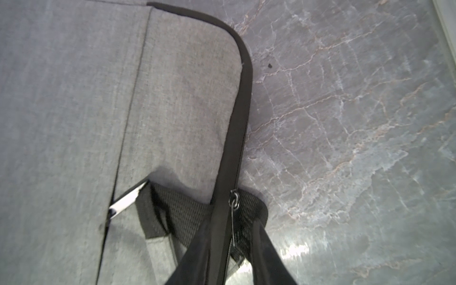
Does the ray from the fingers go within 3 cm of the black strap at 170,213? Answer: no
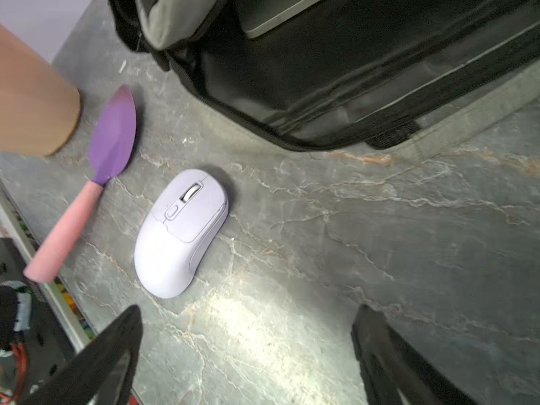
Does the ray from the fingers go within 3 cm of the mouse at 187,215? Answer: no
